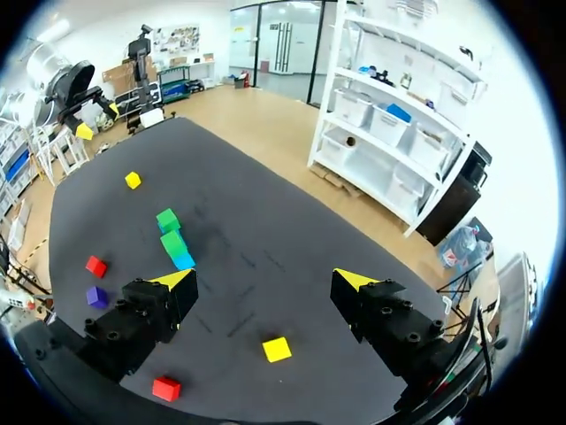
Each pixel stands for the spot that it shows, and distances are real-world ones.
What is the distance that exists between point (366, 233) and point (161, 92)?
13.607 ft

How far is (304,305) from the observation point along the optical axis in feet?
0.88

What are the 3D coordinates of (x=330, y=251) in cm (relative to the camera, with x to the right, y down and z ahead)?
(11.4, 8.6, 34.0)

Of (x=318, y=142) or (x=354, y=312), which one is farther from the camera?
(x=318, y=142)

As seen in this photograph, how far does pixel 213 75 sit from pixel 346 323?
4.90 metres

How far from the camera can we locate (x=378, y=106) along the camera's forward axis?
3.380 ft

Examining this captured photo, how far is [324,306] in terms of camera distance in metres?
0.27

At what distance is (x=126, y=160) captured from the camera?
483 millimetres

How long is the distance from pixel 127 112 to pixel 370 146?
148.56 inches

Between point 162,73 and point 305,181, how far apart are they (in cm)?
369.2

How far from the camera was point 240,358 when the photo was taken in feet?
0.66

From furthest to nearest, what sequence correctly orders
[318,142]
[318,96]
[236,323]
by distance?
[318,96], [318,142], [236,323]

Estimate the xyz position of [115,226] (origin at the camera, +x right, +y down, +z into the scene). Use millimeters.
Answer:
(-361, 46, 321)

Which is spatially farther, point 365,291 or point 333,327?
point 333,327

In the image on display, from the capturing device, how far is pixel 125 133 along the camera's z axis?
223.0 centimetres

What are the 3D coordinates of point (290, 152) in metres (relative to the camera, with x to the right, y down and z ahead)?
(0.203, -0.558, 1.891)

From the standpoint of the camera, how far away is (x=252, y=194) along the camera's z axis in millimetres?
424

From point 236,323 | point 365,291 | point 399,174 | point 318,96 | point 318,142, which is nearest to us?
point 365,291

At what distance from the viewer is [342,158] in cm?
144.2

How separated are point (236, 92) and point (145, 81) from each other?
2.05m

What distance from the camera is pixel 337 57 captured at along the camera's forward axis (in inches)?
37.99

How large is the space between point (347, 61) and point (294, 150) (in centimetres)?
111.7

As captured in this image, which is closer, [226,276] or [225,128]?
[226,276]
